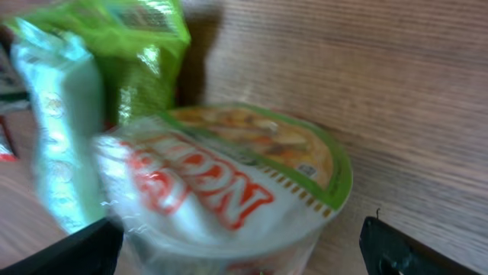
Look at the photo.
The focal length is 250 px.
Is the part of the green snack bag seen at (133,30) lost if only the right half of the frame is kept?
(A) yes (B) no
A
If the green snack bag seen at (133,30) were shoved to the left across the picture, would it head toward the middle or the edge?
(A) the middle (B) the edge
B
